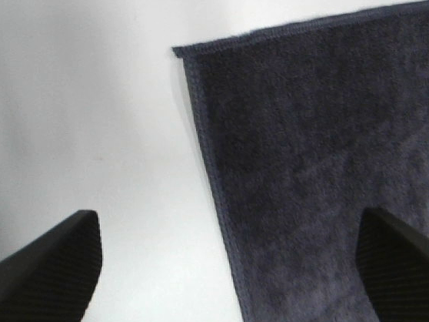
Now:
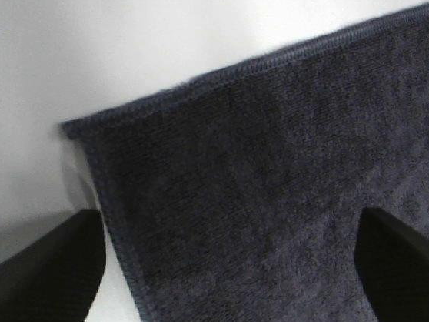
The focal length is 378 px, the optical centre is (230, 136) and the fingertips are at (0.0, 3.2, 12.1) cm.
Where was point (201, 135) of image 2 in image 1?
[257, 70]
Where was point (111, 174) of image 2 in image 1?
[200, 84]
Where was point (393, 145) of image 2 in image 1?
[400, 106]
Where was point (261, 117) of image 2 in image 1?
[298, 65]
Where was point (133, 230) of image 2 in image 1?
[212, 127]
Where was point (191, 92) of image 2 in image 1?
[251, 39]
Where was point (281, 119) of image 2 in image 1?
[312, 70]
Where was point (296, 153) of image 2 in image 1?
[323, 98]
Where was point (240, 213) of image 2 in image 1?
[281, 134]
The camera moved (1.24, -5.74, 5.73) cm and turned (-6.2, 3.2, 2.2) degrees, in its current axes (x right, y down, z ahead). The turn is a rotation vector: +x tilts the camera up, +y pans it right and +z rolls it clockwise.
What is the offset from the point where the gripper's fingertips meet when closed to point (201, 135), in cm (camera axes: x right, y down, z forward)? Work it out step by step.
Match in image 1: (257, 70)
Lens distortion: small
Without the rotation = (257, 70) rotated by (6.2, -3.2, -2.2) degrees = (233, 26)
Parallax in y = 26 - 135 = -109 px
Pixels from centre = 26 - 136 = -110 px
Depth = (focal length * move down - pixels from centre * move ahead) / parallax = (378 * (-5.74) - (-110) * 5.73) / (-109) = (-2169.72 - (-630.3)) / (-109) = -1539.42 / (-109) = 14.1 cm
Right of the camera = (x - centre x) * depth / focal length = (201 - 230) * 14.1 / 378 = -1.1 cm
Down from the camera = (y - centre y) * depth / focal length = (135 - 136) * 14.1 / 378 = 0.0 cm
Offset = (right, down, depth) - fingertips = (-1.1, 0.0, 14.1) - (0.0, 3.2, 12.1) = (-1.1, -3.2, 2.0) cm
Would the fingertips close on that exact spot? no
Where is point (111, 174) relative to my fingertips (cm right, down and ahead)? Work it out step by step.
Match in image 1: (200, 84)
Lens distortion: small
Without the rotation = (200, 84) rotated by (6.2, -3.2, -2.2) degrees = (175, 43)
Parallax in y = 43 - 174 = -131 px
Pixels from centre = 43 - 136 = -93 px
Depth = (focal length * move down - pixels from centre * move ahead) / parallax = (378 * (-5.74) - (-93) * 5.73) / (-131) = (-2169.72 - (-532.89)) / (-131) = -1636.83 / (-131) = 12.5 cm
Right of the camera = (x - centre x) * depth / focal length = (111 - 230) * 12.5 / 378 = -3.9 cm
Down from the camera = (y - centre y) * depth / focal length = (174 - 136) * 12.5 / 378 = 1.3 cm
Offset = (right, down, depth) - fingertips = (-3.9, 1.3, 12.5) - (0.0, 3.2, 12.1) = (-3.9, -1.9, 0.4) cm
Would the fingertips close on that exact spot? maybe
